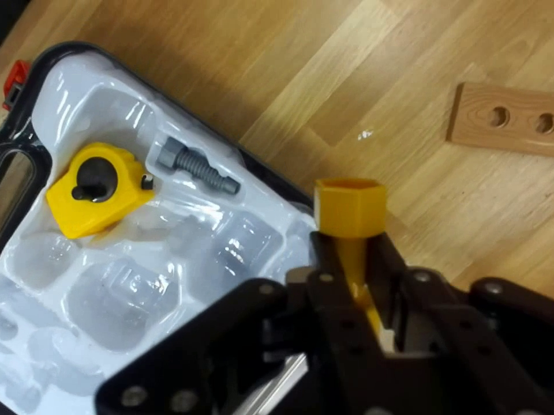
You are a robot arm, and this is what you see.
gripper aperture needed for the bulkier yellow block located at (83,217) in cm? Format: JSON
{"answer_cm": 6.6}

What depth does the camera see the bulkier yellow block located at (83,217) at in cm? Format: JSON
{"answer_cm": 27.5}

